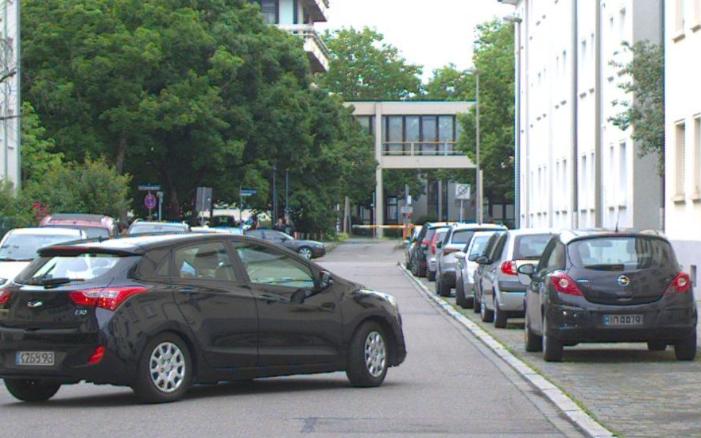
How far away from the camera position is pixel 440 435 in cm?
1952

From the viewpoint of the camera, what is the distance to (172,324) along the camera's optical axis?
895 inches

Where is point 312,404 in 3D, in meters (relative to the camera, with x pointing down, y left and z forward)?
(1.52, 0.31, 22.55)

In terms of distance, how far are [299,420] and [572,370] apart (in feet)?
24.4

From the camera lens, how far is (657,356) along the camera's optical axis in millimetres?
30978

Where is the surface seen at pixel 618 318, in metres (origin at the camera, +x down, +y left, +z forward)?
(1.06, -2.89, 29.22)

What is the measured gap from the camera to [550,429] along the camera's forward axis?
65.4ft

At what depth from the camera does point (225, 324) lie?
23140mm

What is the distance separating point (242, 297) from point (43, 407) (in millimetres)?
1923

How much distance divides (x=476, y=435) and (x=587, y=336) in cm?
1035

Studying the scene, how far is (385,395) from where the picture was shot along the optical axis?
929 inches

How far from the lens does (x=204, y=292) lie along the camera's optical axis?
915 inches

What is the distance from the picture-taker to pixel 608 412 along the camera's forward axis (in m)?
21.7

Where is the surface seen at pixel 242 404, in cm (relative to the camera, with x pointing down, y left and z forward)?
(152, 90, 2252)

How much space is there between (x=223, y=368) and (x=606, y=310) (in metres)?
7.25

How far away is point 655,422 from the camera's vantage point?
20941 mm
